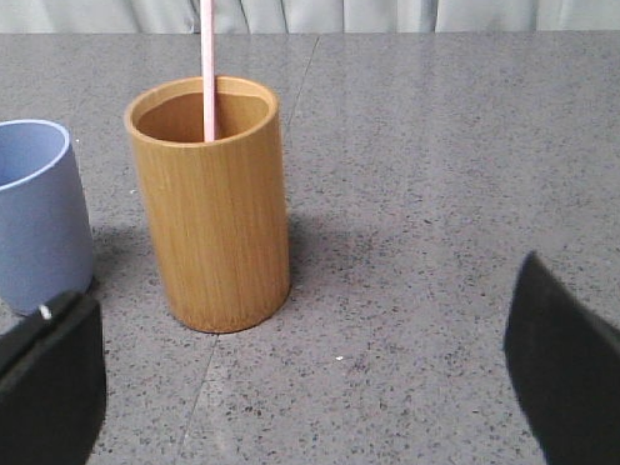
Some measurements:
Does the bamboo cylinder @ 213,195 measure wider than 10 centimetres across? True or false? False.
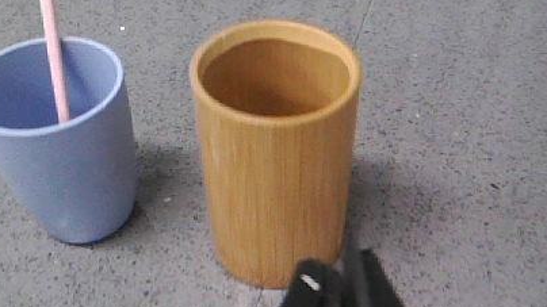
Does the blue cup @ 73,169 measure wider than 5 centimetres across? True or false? True.
